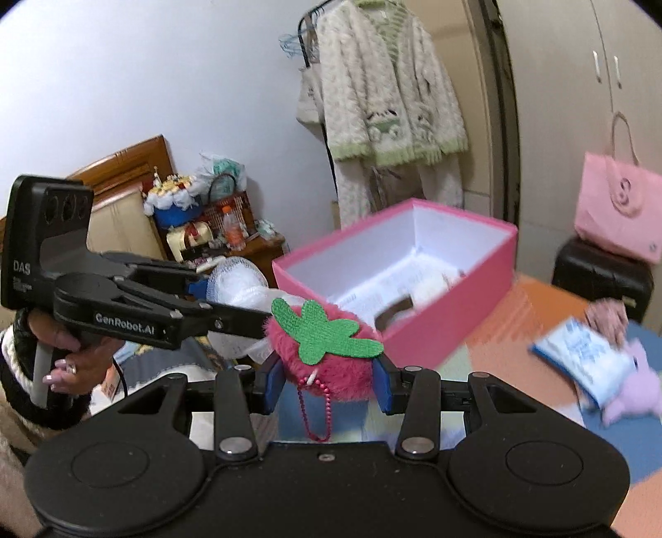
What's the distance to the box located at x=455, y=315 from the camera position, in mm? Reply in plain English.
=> Relative to the camera, the box located at x=455, y=315 sits at a depth of 318 millimetres.
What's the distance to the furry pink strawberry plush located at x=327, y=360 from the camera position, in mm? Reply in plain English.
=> Relative to the camera, the furry pink strawberry plush located at x=327, y=360 sits at a depth of 133 millimetres.
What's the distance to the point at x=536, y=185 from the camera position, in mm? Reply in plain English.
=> Relative to the camera, the point at x=536, y=185 sits at a depth of 843 millimetres.
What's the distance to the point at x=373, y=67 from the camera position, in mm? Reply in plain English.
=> Relative to the camera, the point at x=373, y=67 sits at a depth of 816 millimetres.
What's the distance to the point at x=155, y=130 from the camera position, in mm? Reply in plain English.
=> Relative to the camera, the point at x=155, y=130 sits at a depth of 1093 millimetres.
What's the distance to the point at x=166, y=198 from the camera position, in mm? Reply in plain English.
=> Relative to the camera, the point at x=166, y=198 sits at a depth of 1032 millimetres.
